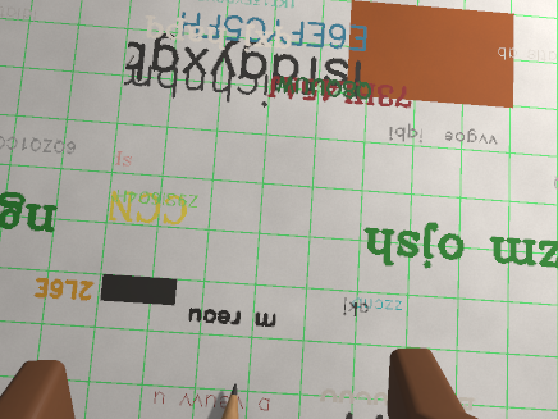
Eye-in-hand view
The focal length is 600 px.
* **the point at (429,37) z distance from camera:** 12.1 inches
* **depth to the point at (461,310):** 11.5 inches
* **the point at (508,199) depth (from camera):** 11.8 inches
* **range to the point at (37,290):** 11.2 inches
